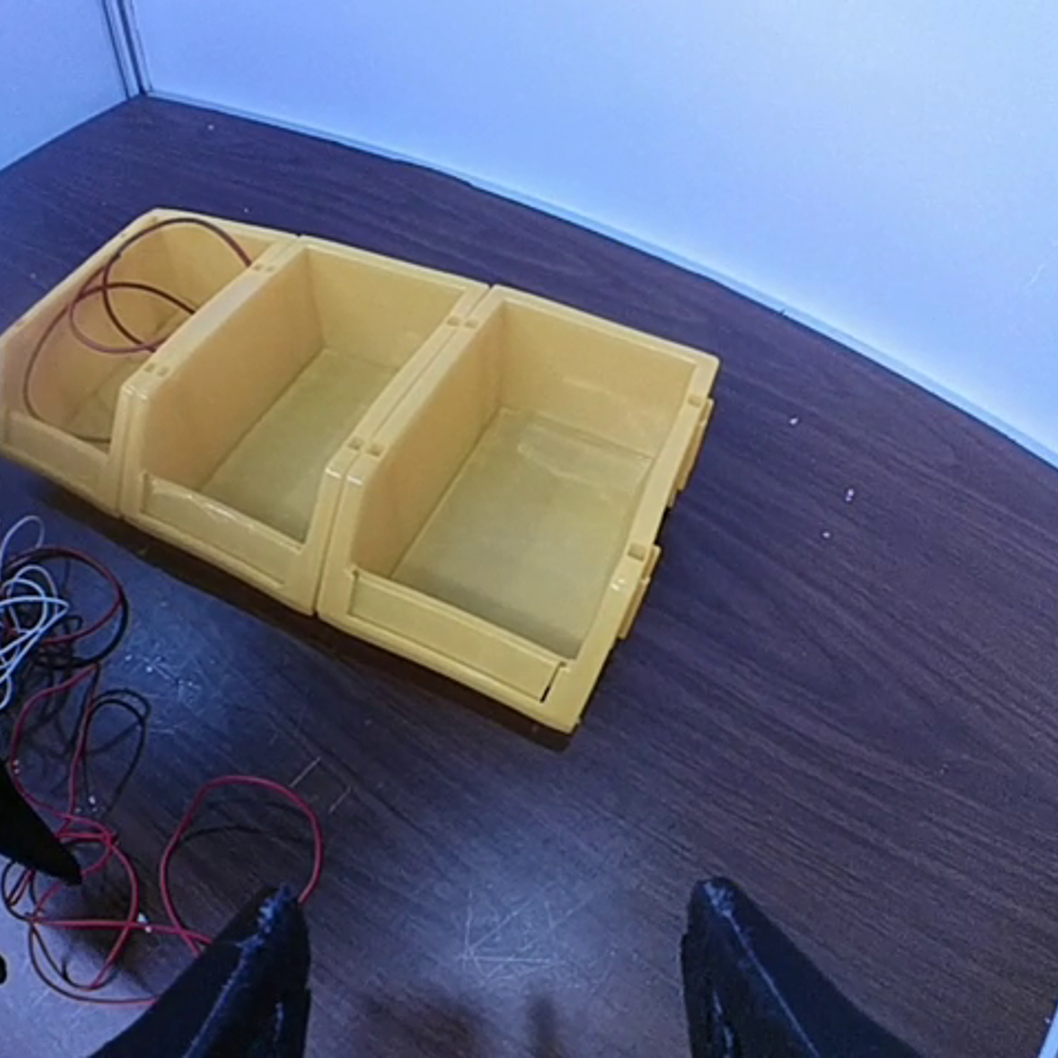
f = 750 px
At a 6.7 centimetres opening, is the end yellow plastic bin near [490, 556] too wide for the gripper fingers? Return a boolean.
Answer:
True
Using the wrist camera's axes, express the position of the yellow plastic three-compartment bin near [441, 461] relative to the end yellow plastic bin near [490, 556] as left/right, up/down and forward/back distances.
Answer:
2 centimetres left; 5 centimetres up; 0 centimetres forward.
